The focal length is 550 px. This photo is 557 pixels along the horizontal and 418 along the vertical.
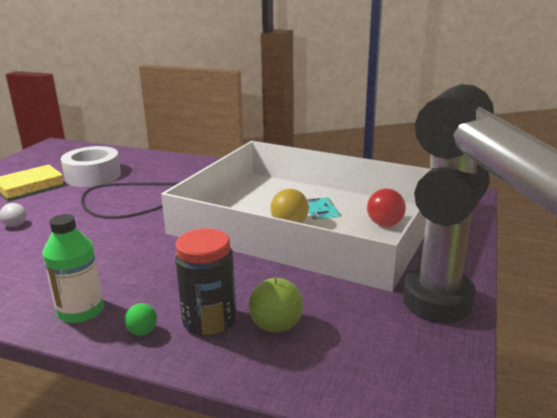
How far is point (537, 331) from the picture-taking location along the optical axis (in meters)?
2.056

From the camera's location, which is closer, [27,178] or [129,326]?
[129,326]

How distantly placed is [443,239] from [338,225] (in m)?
0.297

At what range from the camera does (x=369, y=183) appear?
1059 mm

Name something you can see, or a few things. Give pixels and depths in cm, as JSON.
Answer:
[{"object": "sponge", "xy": [30, 183], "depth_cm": 108.9}, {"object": "ball", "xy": [140, 319], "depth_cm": 67.8}]

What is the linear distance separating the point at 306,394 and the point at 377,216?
15.64 inches

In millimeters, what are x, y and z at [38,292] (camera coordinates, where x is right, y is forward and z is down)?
(-345, 791, 120)

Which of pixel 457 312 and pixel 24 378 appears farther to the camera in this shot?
pixel 24 378

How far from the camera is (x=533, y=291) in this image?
7.516ft

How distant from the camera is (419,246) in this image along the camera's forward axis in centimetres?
89.5

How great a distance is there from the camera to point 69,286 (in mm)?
700

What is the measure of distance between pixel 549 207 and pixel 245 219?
0.452 m

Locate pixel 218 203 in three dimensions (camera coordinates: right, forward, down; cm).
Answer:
(-11.5, 104.7, -1.1)

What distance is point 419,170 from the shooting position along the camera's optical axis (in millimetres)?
1002

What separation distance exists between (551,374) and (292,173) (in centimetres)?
130.7

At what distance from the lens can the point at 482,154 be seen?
57.9 centimetres

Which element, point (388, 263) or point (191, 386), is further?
point (388, 263)

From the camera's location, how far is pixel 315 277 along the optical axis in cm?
81.5
